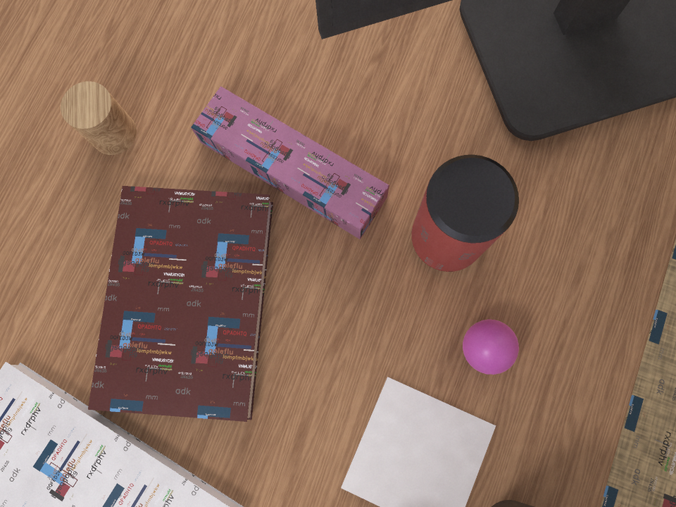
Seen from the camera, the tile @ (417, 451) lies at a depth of 49.7 centimeters.
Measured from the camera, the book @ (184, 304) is 50.8 centimeters away.
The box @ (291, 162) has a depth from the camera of 51.9 centimeters.
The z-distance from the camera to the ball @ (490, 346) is 47.2 centimeters.
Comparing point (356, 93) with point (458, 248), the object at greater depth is point (356, 93).
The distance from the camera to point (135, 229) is 52.3 centimeters.
